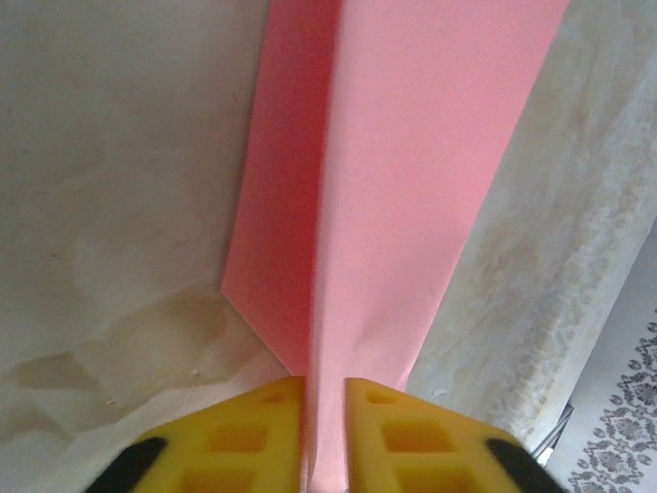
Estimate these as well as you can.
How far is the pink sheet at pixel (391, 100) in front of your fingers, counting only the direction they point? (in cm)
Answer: 3.7
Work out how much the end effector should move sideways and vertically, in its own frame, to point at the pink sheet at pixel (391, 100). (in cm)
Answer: right by 1.6 and up by 6.1
